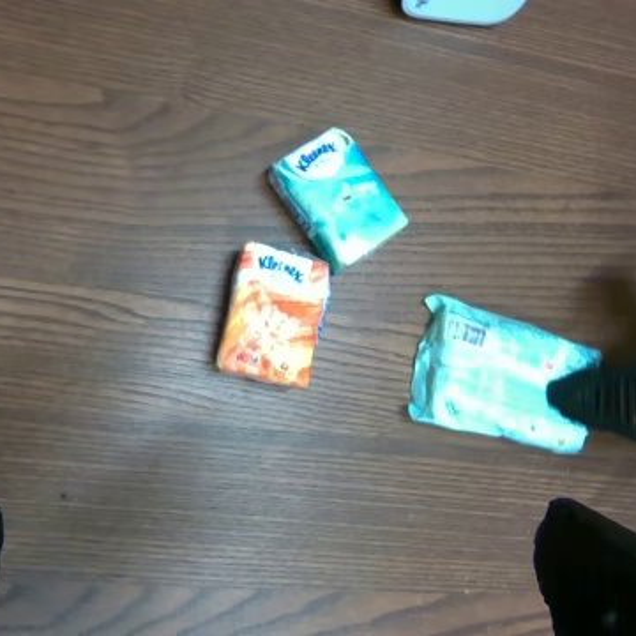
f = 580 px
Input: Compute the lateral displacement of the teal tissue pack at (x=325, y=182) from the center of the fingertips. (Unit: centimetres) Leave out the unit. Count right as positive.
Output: +3.6
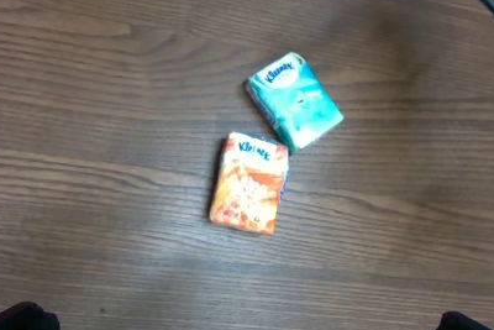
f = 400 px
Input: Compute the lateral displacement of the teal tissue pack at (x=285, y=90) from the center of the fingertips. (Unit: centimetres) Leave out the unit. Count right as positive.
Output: +3.6
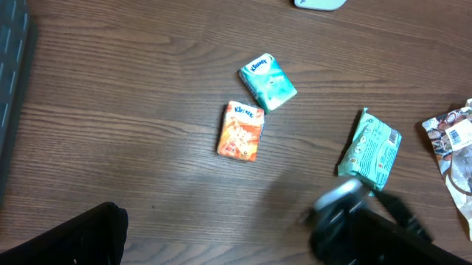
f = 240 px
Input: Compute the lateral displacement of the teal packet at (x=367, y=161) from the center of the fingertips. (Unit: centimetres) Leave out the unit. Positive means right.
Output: +19.3
